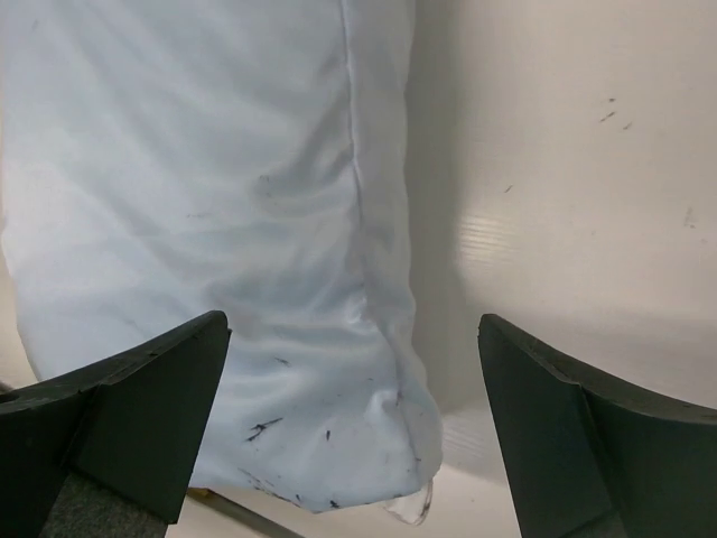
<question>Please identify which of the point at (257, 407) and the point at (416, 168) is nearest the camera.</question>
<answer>point at (257, 407)</answer>
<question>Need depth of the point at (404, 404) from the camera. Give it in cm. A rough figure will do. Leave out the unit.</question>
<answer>20</answer>
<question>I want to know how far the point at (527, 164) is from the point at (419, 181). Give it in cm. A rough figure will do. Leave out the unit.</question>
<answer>8</answer>
